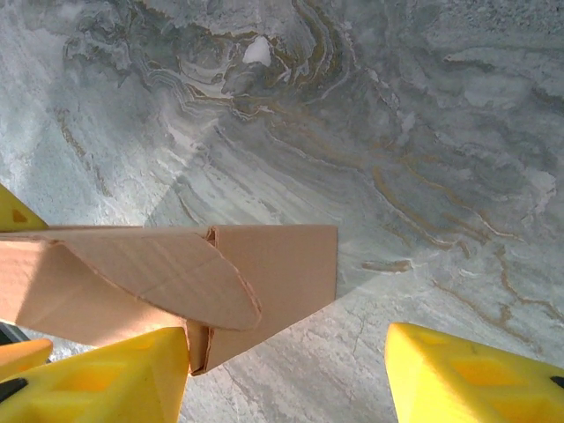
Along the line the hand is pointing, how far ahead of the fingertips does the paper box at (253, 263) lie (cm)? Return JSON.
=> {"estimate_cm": 3.0}
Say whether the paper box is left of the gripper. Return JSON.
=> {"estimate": true}
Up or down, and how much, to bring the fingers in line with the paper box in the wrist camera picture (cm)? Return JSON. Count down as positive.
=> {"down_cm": -0.5}
